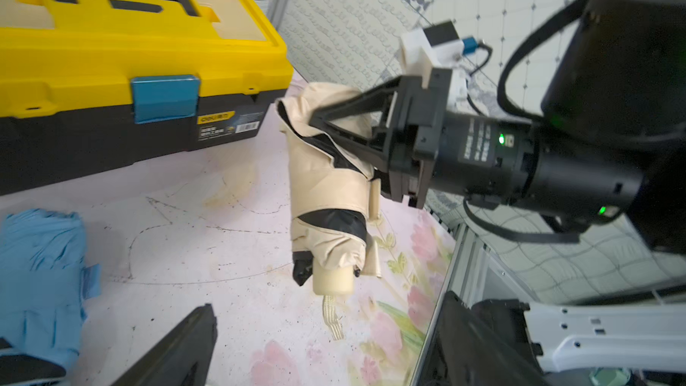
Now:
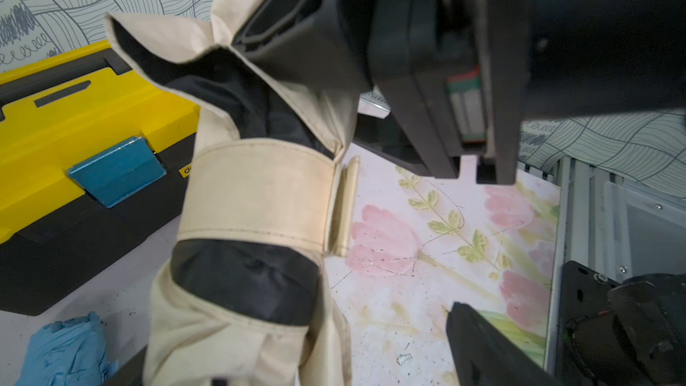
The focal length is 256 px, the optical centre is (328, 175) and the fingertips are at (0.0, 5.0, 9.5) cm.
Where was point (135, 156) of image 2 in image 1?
[185, 91]
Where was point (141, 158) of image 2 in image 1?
[187, 95]
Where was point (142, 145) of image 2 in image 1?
[194, 85]
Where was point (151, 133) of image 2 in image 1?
[206, 79]
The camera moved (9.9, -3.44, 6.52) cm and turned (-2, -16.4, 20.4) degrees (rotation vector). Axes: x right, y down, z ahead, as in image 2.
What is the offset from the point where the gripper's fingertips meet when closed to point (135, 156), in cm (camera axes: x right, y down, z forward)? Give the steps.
In image 1: (185, 91)
Lens distortion: small
Without the rotation = (185, 91) rotated by (2, 16.4, -20.4) degrees = (249, 129)
Parallax in x = 249 - 135 = 114 px
Pixels from centre = 249 - 328 = -79 px
Depth = (focal length * move right - pixels from centre * move ahead) / parallax = (256 * 9.9 - (-79) * 6.52) / 114 = (2534.4 - (-515.08)) / 114 = 3049.48 / 114 = 26.7 cm
Right of the camera = (x - centre x) * depth / focal length = (135 - 328) * 26.7 / 256 = -20.1 cm
Down from the camera = (y - centre y) * depth / focal length = (156 - 175) * 26.7 / 256 = -2.0 cm
From the fingertips = (right, down, depth) - fingertips = (-20.1, -2.0, 26.7) - (0.0, 5.0, 9.5) = (-20.1, -7.0, 17.2) cm
Between the fingers? no
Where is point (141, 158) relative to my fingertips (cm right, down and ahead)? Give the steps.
In image 1: (187, 95)
Lens distortion: small
Without the rotation = (187, 95) rotated by (2, 16.4, -20.4) degrees = (252, 132)
Parallax in x = 252 - 141 = 111 px
Pixels from centre = 252 - 328 = -76 px
Depth = (focal length * move right - pixels from centre * move ahead) / parallax = (256 * 9.9 - (-76) * 6.52) / 111 = (2534.4 - (-495.52)) / 111 = 3029.92 / 111 = 27.3 cm
Right of the camera = (x - centre x) * depth / focal length = (141 - 328) * 27.3 / 256 = -19.9 cm
Down from the camera = (y - centre y) * depth / focal length = (158 - 175) * 27.3 / 256 = -1.8 cm
From the fingertips = (right, down, depth) - fingertips = (-19.9, -1.8, 27.3) - (0.0, 5.0, 9.5) = (-19.9, -6.8, 17.8) cm
Between the fingers? no
